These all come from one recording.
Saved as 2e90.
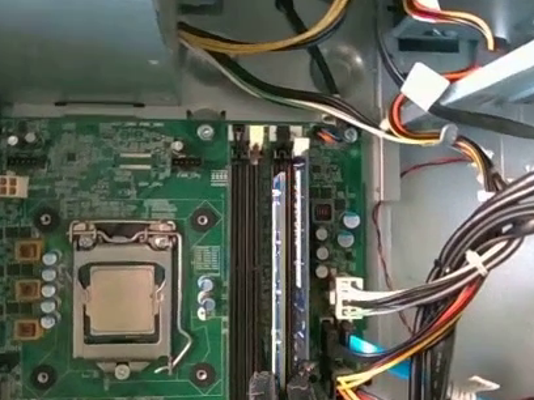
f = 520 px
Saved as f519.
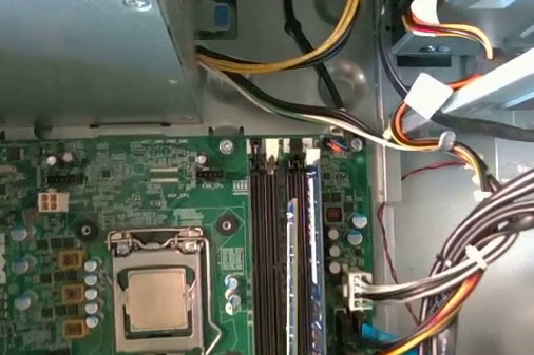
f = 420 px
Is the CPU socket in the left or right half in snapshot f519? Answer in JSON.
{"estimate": "left"}
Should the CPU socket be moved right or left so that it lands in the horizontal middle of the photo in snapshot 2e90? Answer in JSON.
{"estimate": "right"}
